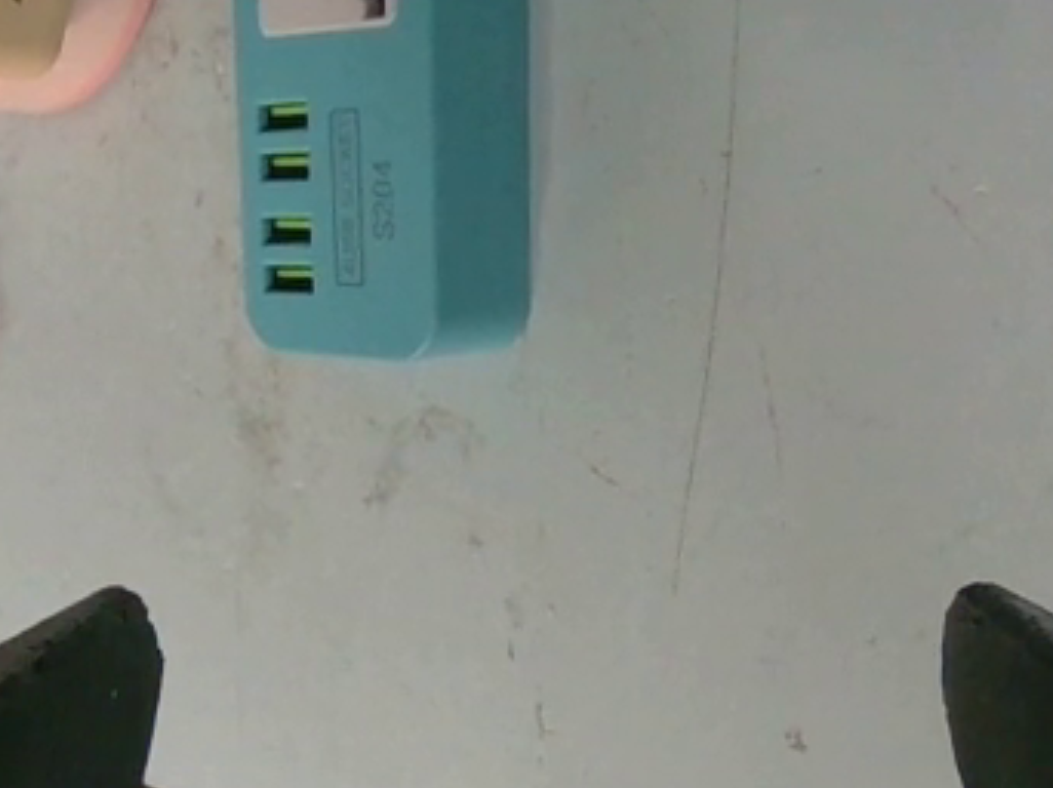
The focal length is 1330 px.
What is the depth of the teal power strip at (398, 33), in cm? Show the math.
Physical size ≈ 5.6 cm
Endpoints: (238, 36), (527, 32)
Size in the image = √((527 - 238)² + (36 - 32)²) = 289 px
Depth = focal length × physical size / size in the image = 1330 × 5.6 / 289 = 25.8 cm
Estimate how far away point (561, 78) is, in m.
0.26
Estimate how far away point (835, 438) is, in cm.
23.8
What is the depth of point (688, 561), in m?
0.26
